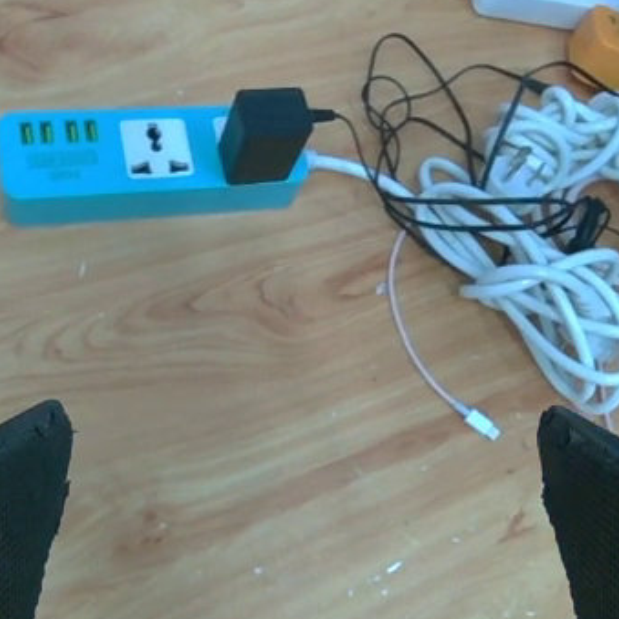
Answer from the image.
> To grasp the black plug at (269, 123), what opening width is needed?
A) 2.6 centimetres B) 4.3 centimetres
B)
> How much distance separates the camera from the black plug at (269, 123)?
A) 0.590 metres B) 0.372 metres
B)
